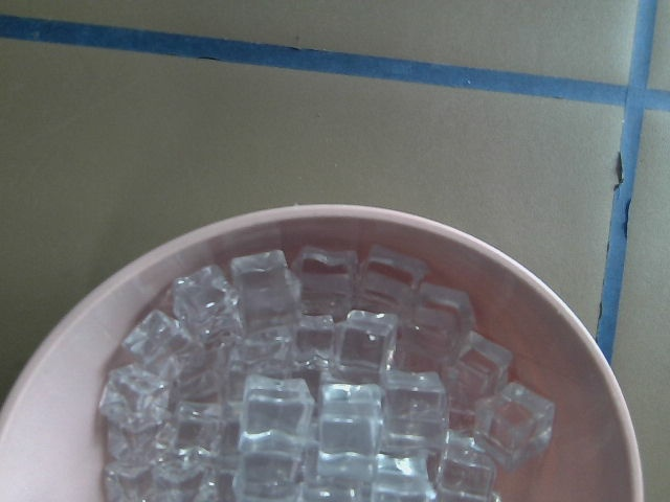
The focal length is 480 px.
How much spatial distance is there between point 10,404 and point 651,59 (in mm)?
309

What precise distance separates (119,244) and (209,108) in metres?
0.077

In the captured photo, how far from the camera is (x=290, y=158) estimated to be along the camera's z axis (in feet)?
0.766

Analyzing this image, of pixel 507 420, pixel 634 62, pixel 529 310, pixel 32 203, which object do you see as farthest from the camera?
pixel 634 62

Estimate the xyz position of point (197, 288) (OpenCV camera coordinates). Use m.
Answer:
(-0.051, 0.014, 0.179)

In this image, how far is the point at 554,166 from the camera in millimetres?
246

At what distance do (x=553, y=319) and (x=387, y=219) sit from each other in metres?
0.063

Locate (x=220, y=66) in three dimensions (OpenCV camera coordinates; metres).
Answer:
(-0.055, -0.086, 0.228)

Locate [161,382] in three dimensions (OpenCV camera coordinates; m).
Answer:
(-0.067, 0.051, 0.186)

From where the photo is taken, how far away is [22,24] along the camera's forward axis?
21.9cm

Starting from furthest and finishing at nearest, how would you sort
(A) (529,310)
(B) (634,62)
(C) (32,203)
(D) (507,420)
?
(B) (634,62) > (C) (32,203) > (D) (507,420) > (A) (529,310)

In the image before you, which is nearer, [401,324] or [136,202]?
[401,324]

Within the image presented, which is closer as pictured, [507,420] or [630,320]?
[507,420]

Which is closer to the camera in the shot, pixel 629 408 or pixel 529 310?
pixel 529 310

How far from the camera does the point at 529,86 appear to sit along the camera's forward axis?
0.791 ft

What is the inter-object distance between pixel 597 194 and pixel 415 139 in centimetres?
9.9

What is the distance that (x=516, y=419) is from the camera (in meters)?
0.189

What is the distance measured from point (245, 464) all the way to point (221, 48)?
0.182 m

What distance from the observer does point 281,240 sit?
0.176 meters

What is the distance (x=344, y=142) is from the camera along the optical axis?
23.5 cm

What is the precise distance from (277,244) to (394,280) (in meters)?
0.048

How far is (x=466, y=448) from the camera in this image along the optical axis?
0.190 meters

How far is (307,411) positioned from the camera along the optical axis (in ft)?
0.599
